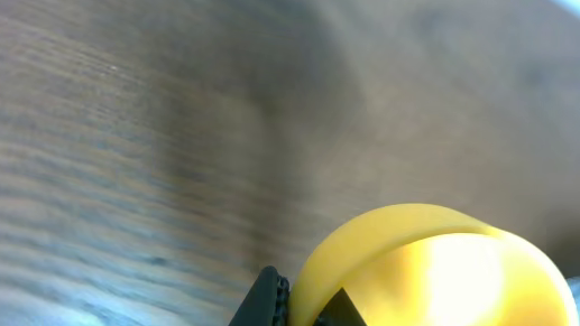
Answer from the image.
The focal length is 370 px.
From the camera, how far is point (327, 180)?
9.5 inches
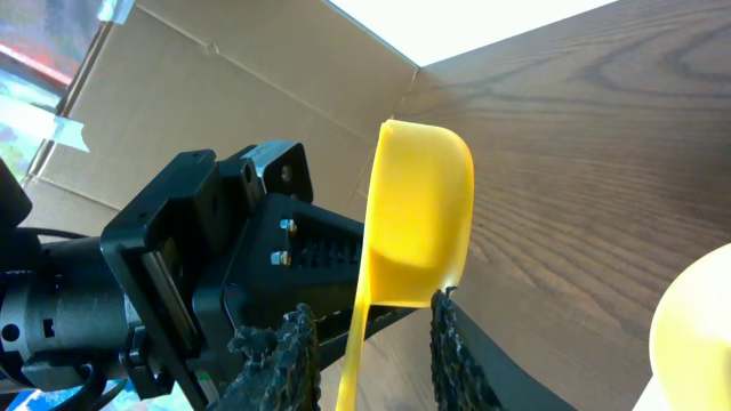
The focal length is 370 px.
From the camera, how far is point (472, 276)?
17.4 inches
